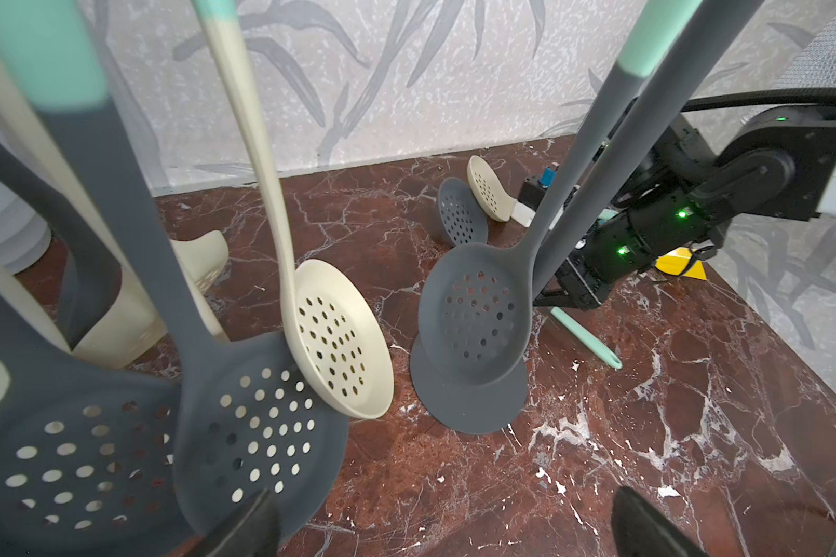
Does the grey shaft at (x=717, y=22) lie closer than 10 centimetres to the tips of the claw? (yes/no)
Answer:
No
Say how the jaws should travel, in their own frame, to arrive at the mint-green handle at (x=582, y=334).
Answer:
18.1 centimetres right, 15.0 centimetres down and 34.1 centimetres forward
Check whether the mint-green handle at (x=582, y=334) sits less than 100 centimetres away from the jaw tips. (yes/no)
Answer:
Yes
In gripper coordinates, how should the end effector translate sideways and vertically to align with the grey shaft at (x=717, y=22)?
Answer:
11.0 centimetres right and 12.2 centimetres up
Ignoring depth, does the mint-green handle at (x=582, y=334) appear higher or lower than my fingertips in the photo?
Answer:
Higher
